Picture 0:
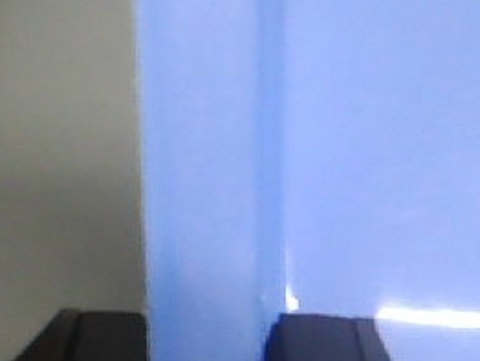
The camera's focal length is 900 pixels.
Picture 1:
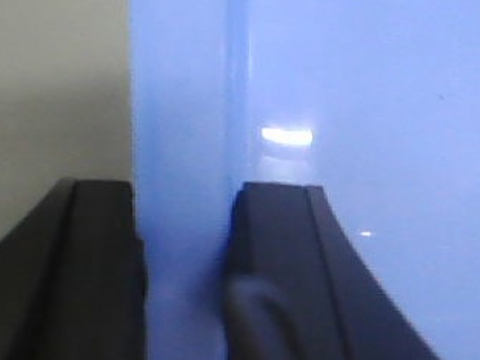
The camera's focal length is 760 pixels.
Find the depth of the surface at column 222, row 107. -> approx. 12.2 cm
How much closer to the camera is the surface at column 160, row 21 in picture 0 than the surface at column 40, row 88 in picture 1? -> 91.1 cm
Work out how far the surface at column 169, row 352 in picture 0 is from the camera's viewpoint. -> approx. 10.9 cm
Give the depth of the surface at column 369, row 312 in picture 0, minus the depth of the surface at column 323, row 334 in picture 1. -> 5.9 cm
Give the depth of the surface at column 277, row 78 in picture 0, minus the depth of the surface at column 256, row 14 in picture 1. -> -3.4 cm
